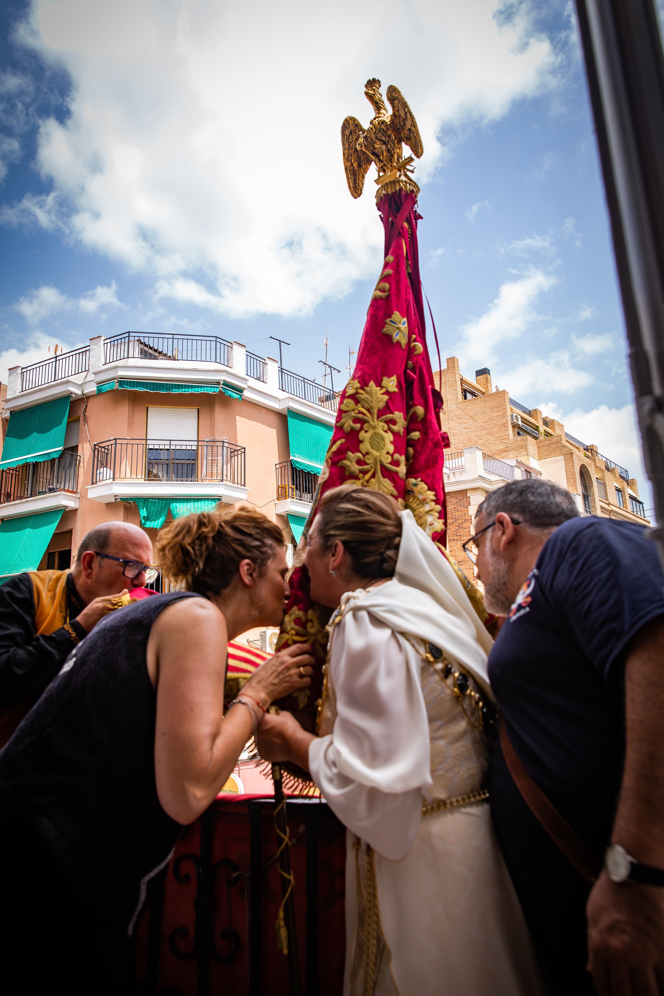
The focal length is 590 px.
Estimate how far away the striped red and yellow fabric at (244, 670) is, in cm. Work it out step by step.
Edges: (271, 653), (225, 705)
Real span ~ 27.8 cm
Span in the image = sqrt((271 - 225)**2 + (705 - 653)**2) = 69 px
Depth = focal length * real span / span in the image = 590 * 27.8 / 69 = 237.7 cm
